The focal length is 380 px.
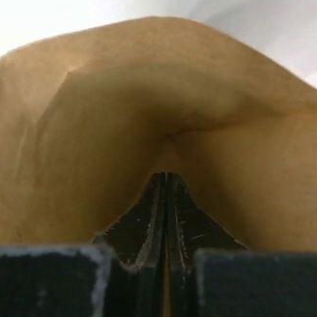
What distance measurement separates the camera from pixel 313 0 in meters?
0.260

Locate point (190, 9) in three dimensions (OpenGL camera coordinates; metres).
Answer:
(0.023, 0.110, -0.272)

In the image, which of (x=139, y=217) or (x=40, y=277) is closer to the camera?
(x=40, y=277)

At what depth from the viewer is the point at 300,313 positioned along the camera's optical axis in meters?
0.032

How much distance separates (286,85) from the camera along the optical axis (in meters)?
0.101

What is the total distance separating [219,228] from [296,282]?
0.058 metres

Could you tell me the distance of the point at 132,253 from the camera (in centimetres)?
7.5

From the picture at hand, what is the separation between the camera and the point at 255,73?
0.104m

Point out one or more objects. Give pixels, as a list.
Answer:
- single brown coffee filter (146, 106)

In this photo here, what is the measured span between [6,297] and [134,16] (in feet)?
0.896

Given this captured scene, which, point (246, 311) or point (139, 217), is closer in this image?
point (246, 311)

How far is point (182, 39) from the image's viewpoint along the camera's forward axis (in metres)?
0.103

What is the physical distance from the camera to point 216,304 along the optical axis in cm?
3.2

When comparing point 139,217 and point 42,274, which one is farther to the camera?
point 139,217

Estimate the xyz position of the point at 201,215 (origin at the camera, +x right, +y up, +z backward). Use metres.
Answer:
(0.011, -0.015, -0.100)

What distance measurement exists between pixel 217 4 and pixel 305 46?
72 millimetres

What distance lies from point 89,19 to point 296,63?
0.160 metres

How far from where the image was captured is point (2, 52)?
0.302 meters
